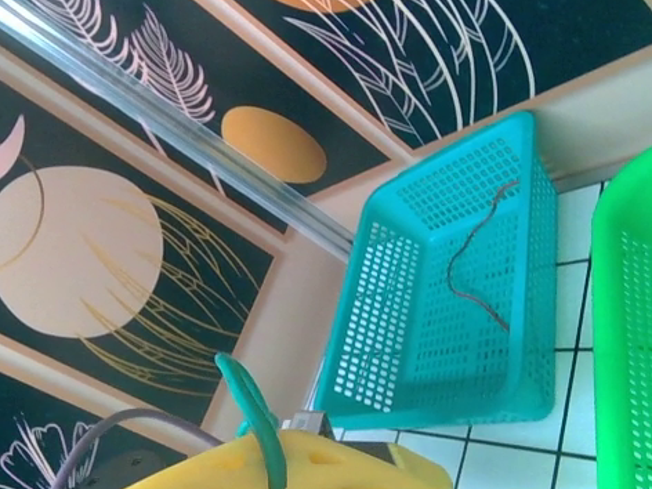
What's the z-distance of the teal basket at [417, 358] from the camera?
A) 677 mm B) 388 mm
A
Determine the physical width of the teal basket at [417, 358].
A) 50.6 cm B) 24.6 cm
B
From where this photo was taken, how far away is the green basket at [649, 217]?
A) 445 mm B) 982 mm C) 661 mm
A
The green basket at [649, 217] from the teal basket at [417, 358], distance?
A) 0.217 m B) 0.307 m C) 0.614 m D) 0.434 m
B
